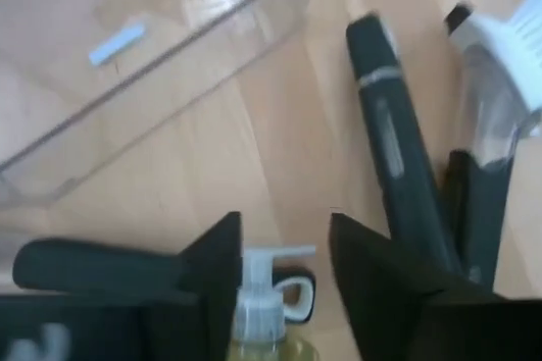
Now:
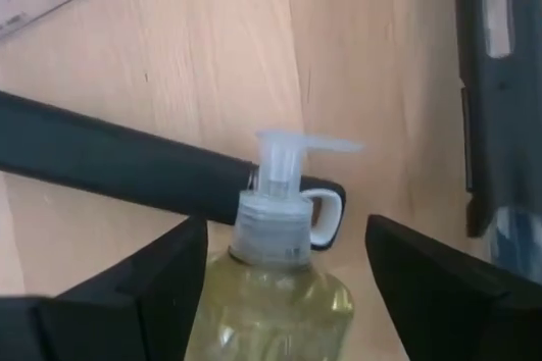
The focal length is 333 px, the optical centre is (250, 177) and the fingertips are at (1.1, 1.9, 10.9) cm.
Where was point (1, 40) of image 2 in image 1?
[58, 196]
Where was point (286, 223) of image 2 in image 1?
[265, 312]
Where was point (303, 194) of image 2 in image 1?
[279, 285]
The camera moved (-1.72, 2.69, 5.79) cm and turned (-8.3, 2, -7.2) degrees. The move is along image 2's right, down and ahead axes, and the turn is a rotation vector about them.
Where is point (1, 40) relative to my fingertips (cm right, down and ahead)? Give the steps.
Same point in image 1: (58, 196)
Lens distortion: small
Corrected for the turn = (58, 196) rotated by (8.3, -2, 7.2) degrees = (43, 122)
Parallax in y = 122 − 40 = 82 px
Pixels from centre = 122 − 177 = -55 px
Depth = (focal length × move down − pixels from centre × move ahead) / parallax = (333 × 2.69 − (-55) × 5.79) / 82 = (895.77 − (-318.45)) / 82 = 1214.22 / 82 = 14.8 cm
Right of the camera ≈ -11.2 cm
Down from the camera ≈ -6.2 cm
From the fingertips = (right, down, depth) − fingertips = (-11.2, -6.2, 14.8) − (1.1, 1.9, 10.9) = (-12.3, -8.1, 3.9) cm
Between the fingers? no
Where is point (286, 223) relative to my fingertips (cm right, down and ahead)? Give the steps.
Same point in image 1: (265, 312)
Lens distortion: small
Corrected for the turn = (265, 312) rotated by (8.3, -2, 7.2) degrees = (240, 259)
Parallax in x = 240 − 286 = -46 px
Pixels from centre = 240 − 250 = -10 px
Depth = (focal length × move right − pixels from centre × move ahead) / parallax = (333 × (-1.72) − (-10) × 5.79) / (-46) = (-572.76 − (-57.9)) / (-46) = -514.86 / (-46) = 11.2 cm
Right of the camera = (x − centre x) × depth / focal length = (286 − 250) × 11.2 / 333 = 1.2 cm
Down from the camera = (y − centre y) × depth / focal length = (223 − 177) × 11.2 / 333 = 1.5 cm
From the fingertips = (right, down, depth) − fingertips = (1.2, 1.5, 11.2) − (1.1, 1.9, 10.9) = (0.1, -0.4, 0.3) cm
Between the fingers? yes
